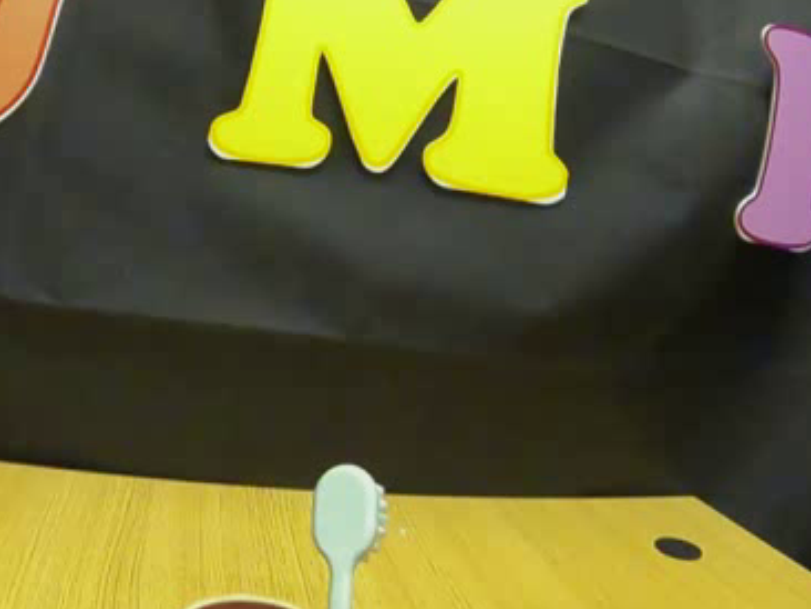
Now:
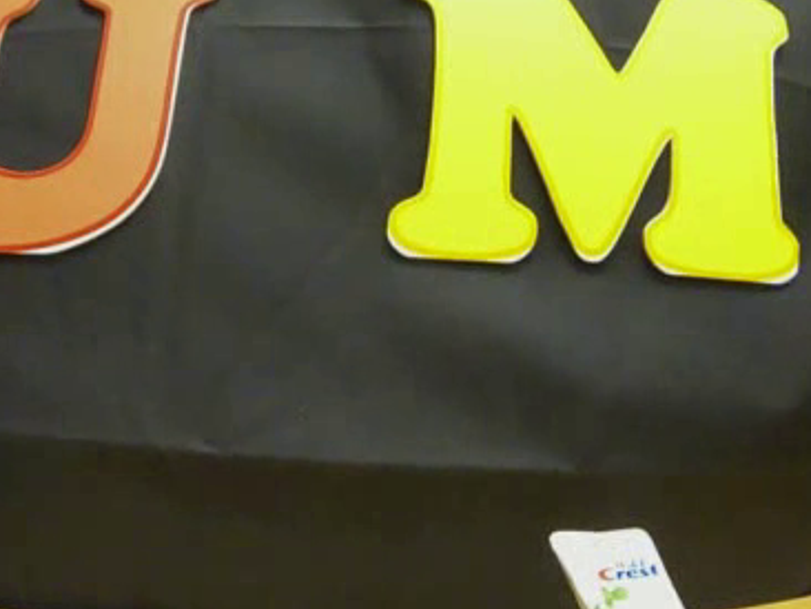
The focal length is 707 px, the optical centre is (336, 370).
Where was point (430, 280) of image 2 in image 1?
[240, 177]
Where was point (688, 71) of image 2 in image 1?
[483, 24]
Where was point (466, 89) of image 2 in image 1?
[286, 30]
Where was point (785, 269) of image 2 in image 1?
[552, 192]
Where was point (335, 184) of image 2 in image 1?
[173, 100]
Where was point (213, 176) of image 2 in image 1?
[77, 89]
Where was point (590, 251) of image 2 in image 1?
[374, 163]
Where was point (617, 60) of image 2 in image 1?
[419, 12]
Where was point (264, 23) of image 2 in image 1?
out of view
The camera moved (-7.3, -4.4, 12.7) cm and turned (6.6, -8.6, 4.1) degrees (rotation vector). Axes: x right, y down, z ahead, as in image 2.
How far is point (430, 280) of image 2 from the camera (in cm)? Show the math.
Same point in image 1: (240, 177)
Lens distortion: too large to triangulate
Depth ≈ 47.2 cm
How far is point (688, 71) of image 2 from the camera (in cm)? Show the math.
Same point in image 1: (483, 24)
Lens distortion: too large to triangulate
Depth ≈ 46.4 cm
